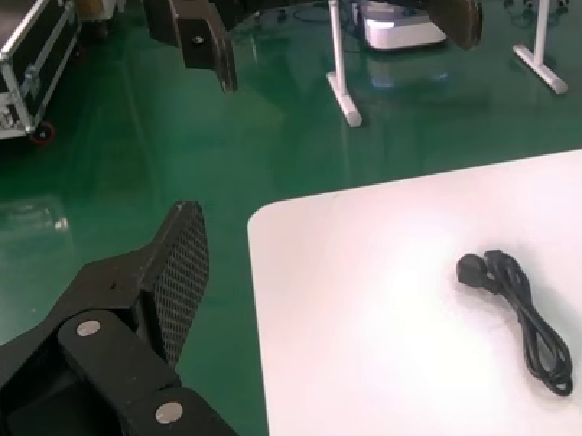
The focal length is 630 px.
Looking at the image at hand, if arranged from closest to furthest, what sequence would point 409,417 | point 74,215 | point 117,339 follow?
point 117,339 < point 409,417 < point 74,215

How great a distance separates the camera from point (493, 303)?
2.379 feet

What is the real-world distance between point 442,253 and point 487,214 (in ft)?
0.35

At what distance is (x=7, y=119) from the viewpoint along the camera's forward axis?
2.25 metres

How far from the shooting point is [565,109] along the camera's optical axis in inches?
97.38

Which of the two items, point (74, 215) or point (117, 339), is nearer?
point (117, 339)

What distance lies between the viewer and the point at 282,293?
2.594 ft

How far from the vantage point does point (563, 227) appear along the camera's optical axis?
0.82 m

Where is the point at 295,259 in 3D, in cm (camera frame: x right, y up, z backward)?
(0.8, -5.3, -83.9)

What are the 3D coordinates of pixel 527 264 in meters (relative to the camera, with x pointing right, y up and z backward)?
(0.300, -0.060, -0.772)

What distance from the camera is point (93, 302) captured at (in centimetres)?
11.4

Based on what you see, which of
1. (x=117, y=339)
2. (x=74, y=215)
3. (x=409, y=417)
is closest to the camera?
(x=117, y=339)

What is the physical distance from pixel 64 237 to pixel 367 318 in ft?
5.25

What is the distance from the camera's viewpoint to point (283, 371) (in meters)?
0.69

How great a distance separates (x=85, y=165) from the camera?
2.48 meters

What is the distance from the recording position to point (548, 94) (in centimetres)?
259.5

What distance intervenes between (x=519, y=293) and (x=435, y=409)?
0.593 ft

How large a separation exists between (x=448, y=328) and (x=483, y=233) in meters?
0.18

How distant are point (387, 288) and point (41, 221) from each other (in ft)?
5.63

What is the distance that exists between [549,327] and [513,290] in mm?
62

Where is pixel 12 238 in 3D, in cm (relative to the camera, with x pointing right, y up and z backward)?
(-88.5, -6.3, -213.7)
